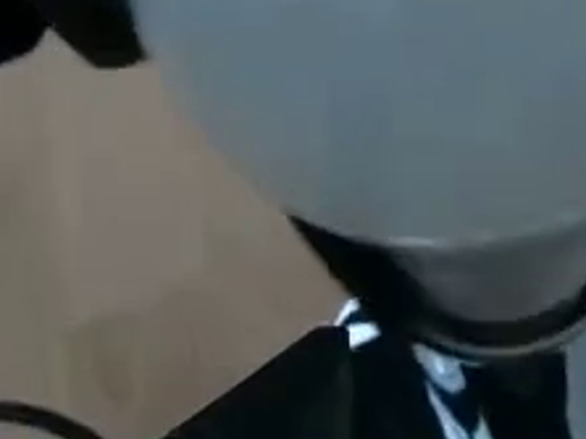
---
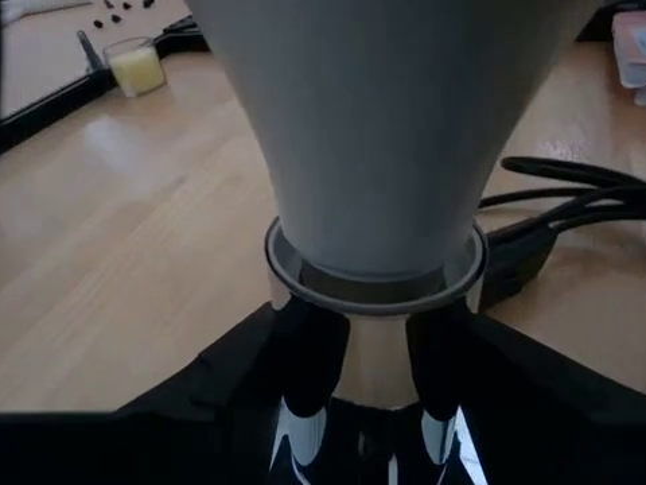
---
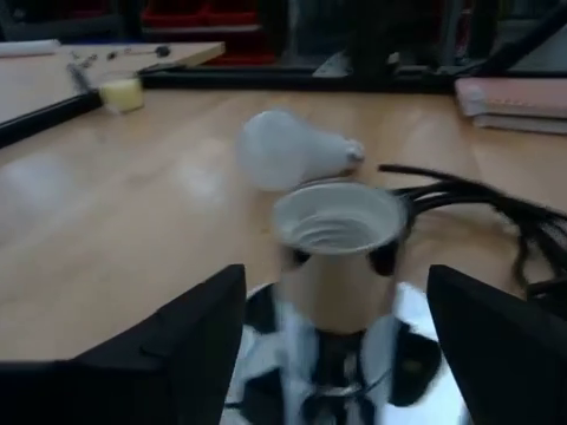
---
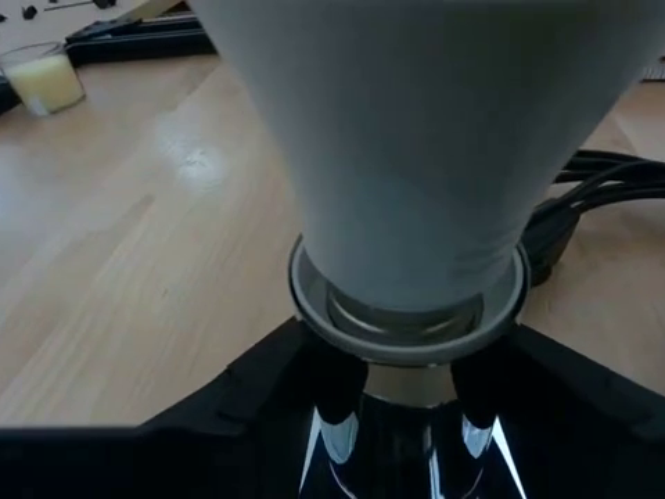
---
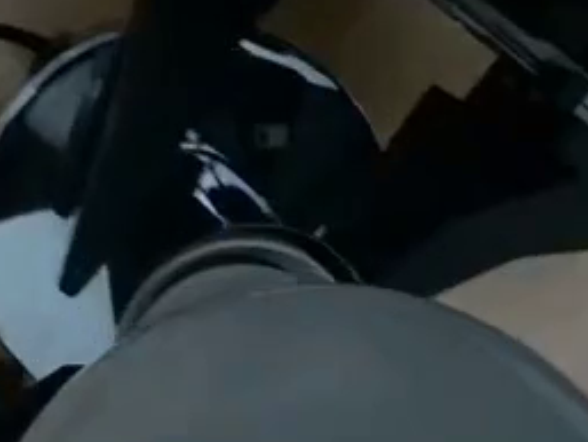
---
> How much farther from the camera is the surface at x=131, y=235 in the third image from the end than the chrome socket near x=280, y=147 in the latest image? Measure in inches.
4.6
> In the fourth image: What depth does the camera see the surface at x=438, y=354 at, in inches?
2.8
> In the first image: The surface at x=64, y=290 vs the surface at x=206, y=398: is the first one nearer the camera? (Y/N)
N
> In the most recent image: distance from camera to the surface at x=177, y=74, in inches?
4.6
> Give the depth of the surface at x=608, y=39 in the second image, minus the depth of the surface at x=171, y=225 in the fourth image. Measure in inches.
5.2
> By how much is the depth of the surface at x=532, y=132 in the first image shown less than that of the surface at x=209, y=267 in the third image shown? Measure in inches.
6.3
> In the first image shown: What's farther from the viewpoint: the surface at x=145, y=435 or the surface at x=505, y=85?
surface at x=145, y=435
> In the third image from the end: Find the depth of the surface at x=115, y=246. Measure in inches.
10.1
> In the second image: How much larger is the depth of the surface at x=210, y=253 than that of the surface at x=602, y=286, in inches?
2.1
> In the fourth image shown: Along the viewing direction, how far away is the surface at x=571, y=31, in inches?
1.5
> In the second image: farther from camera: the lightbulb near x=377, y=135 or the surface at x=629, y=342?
surface at x=629, y=342
